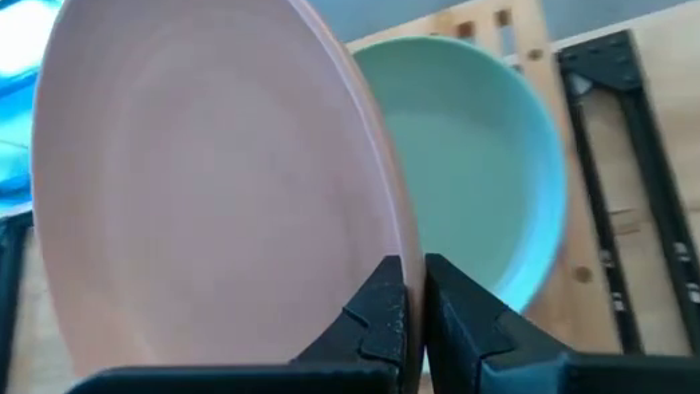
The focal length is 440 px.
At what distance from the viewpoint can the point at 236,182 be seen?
0.509 ft

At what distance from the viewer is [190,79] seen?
158mm

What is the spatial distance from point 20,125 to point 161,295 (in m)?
3.034

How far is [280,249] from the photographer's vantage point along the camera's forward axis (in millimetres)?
146

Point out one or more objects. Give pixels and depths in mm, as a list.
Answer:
- mint green plate (490, 160): 243 mm

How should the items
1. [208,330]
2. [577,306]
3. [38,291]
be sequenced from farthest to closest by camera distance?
[38,291] > [577,306] > [208,330]

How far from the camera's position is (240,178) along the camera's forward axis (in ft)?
0.505

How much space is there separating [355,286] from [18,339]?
81.3 centimetres

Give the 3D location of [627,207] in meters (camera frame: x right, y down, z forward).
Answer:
(0.252, 0.009, 0.379)

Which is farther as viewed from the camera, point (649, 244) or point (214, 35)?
point (649, 244)

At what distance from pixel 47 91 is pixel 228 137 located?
0.274ft

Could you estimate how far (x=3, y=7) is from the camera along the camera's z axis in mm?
2999

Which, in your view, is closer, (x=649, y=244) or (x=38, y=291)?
(x=649, y=244)

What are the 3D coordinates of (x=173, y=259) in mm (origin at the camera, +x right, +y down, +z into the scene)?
(-71, 25, 177)

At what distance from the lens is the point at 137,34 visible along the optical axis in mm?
162

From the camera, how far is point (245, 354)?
157 mm

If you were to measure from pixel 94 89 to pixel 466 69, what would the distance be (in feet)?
0.597

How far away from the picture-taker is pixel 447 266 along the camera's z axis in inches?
3.80
